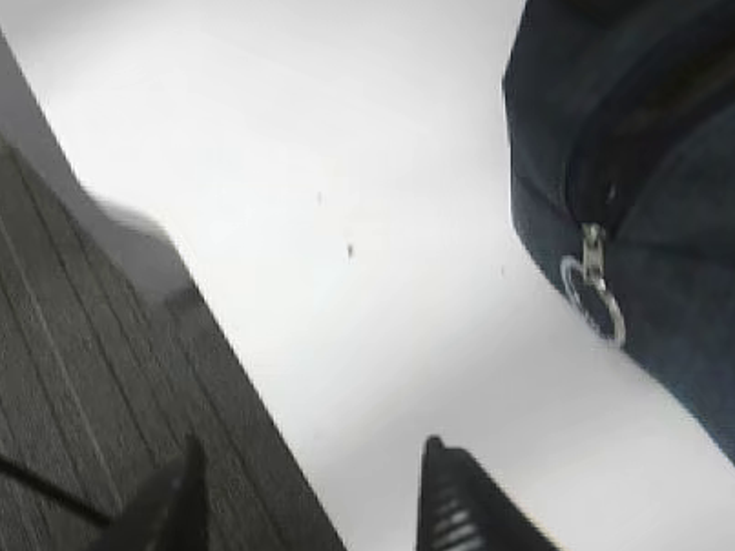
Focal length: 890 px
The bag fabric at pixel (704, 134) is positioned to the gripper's right.
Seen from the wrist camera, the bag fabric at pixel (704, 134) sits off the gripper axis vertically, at 0.026 metres up.
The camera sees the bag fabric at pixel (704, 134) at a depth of 0.208 metres.
